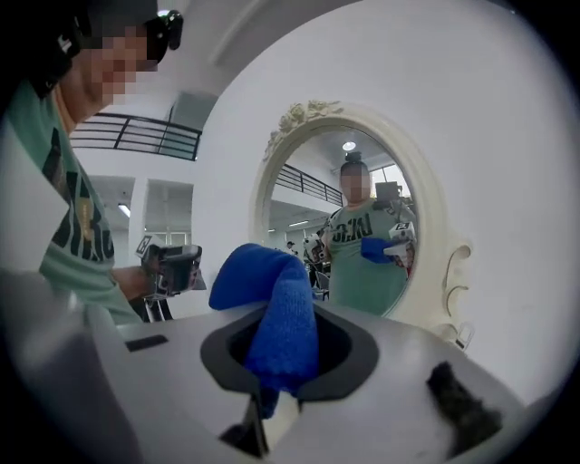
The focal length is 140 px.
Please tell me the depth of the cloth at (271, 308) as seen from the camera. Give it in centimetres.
approximately 8.1 cm

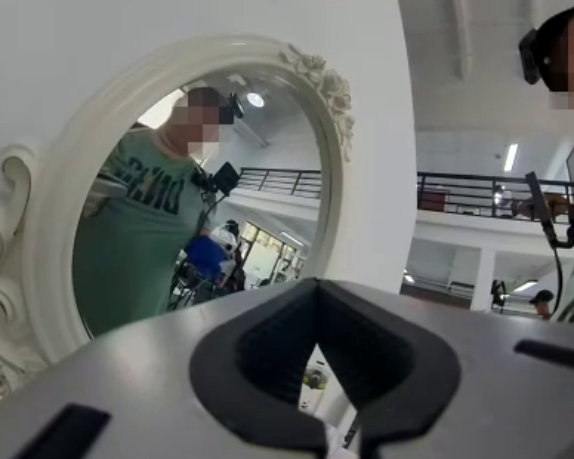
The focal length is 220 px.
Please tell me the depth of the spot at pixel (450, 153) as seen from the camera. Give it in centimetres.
approximately 457.2 cm

